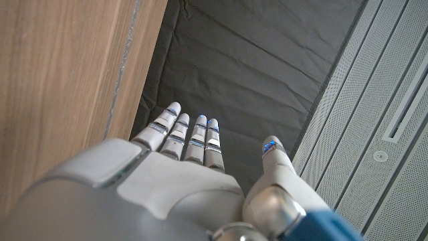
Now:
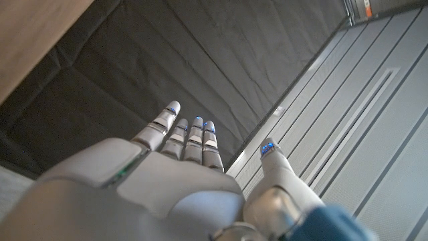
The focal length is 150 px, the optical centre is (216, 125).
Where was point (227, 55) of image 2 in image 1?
[271, 35]
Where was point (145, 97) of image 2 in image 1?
[212, 107]
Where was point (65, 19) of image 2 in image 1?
[145, 71]
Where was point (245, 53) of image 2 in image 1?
[289, 24]
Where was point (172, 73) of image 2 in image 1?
[227, 77]
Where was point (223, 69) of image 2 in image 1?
[272, 51]
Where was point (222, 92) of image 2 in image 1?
[276, 74]
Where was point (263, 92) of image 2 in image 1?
[317, 55]
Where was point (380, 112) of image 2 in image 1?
out of view
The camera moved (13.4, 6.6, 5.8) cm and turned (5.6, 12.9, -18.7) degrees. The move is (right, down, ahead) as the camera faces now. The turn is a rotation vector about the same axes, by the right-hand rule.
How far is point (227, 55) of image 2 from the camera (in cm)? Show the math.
In image 1: (271, 35)
Lens distortion: small, but non-square pixels can throw off triangulation
Depth by eye: about 67.8 cm
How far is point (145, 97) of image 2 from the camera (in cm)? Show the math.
In image 1: (212, 107)
Lens distortion: small
Corrected for the turn = (212, 107) rotated by (-5.6, -12.9, 18.7) degrees = (182, 115)
Parallax in x = 182 - 145 = 37 px
Pixels from centre = 182 - 216 = -34 px
Depth = (focal length * move right - pixels from centre * move ahead) / parallax = (150 * 13.4 - (-34) * 5.8) / 37 = (2010 - (-197.2)) / 37 = 2207.2 / 37 = 59.7 cm
